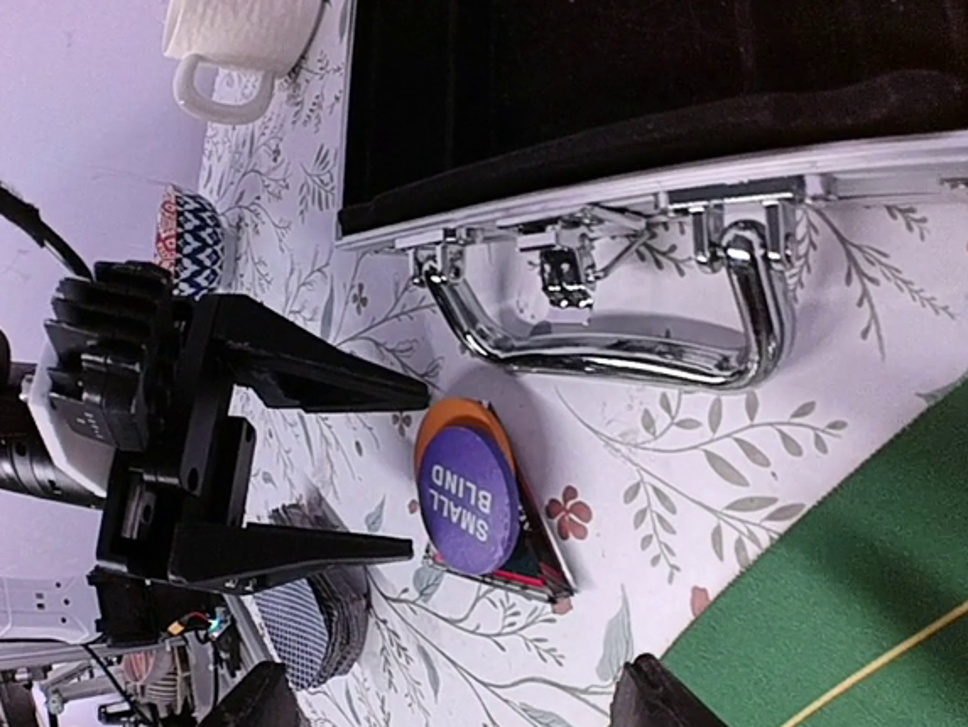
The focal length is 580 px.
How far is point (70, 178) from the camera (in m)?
0.525
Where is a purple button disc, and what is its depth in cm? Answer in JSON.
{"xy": [468, 491], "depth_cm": 17.1}
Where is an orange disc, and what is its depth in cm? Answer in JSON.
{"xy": [453, 409], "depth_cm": 18.3}
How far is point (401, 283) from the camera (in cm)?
23.1
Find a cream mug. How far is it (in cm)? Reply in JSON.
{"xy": [250, 32], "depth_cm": 28.4}
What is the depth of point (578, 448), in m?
0.159
